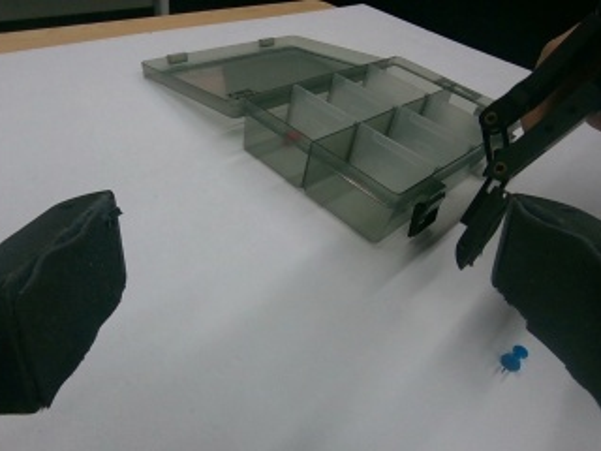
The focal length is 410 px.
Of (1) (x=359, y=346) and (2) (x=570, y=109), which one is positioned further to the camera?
(1) (x=359, y=346)

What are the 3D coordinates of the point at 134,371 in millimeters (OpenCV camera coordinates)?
(-70, 62, 168)

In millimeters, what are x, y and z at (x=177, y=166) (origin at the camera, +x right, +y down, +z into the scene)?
(-86, -41, 279)

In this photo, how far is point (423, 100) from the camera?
34.1cm

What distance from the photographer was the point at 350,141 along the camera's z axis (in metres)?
0.285

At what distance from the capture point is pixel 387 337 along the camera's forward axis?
0.208 m

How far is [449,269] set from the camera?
255 mm

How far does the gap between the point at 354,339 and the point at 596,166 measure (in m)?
0.348

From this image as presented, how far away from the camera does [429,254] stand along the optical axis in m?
0.261

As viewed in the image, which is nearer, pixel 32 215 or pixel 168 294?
pixel 168 294

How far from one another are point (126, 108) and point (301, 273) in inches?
8.29

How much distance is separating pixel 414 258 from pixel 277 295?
0.309 ft

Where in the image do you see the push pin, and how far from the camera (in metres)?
(513, 359), 0.207 metres

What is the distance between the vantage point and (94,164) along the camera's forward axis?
264 millimetres

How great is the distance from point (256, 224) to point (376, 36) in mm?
461

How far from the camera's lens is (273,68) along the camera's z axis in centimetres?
42.6

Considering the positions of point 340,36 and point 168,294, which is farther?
point 340,36

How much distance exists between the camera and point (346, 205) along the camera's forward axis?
10.22 inches
